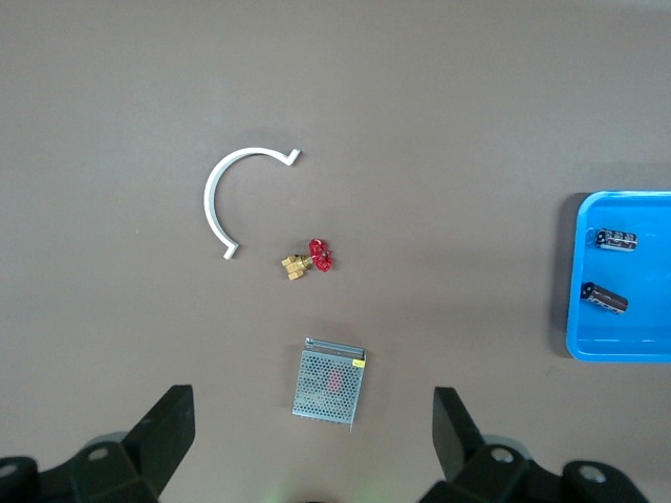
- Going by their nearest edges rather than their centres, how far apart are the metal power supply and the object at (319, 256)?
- 103 mm
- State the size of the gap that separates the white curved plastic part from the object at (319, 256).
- 70 mm
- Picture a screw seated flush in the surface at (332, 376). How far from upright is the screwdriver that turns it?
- 5°
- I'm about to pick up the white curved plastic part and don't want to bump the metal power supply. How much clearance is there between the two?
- 177 mm
